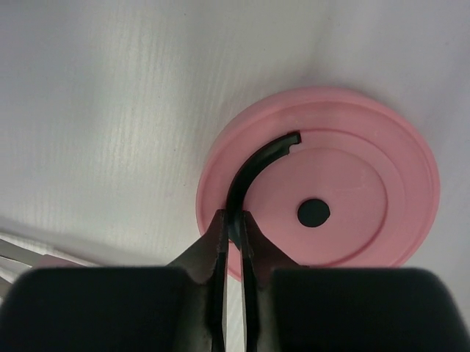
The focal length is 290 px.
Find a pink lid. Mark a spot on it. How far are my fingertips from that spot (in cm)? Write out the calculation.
Where the fingertips would meet: at (234, 216), depth ≈ 14.9 cm
Pink lid: at (363, 163), depth ≈ 14.9 cm
Ahead = object depth − fingertip depth = 14.9 − 14.9 = 0.0 cm
Right of the fingertips ≈ 6.7 cm
Down from the fingertips ≈ -2.8 cm
Total distance = √(ahead² + right² + down²) = √(0.0² + 6.7² + (-2.8)²) = 7.3 cm
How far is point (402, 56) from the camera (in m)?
0.130
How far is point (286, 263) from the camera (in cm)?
8.0
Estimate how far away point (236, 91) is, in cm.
14.0
